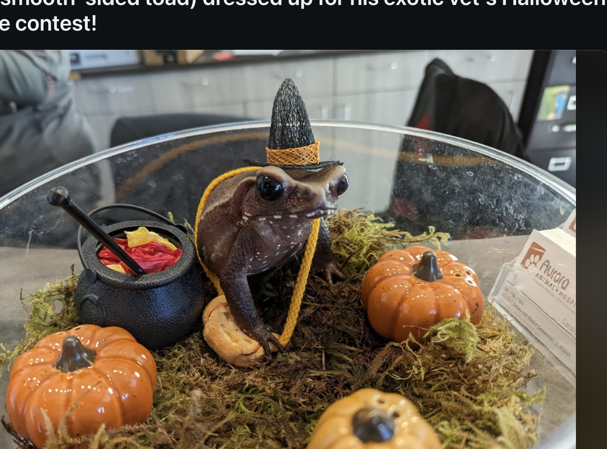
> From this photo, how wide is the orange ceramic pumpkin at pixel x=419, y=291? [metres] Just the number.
0.063
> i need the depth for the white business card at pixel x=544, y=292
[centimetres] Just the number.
32.3
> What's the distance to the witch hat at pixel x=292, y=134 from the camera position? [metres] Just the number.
0.304
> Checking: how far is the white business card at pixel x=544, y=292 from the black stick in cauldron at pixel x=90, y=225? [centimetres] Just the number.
23.7
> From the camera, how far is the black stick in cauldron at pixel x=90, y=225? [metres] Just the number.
0.284
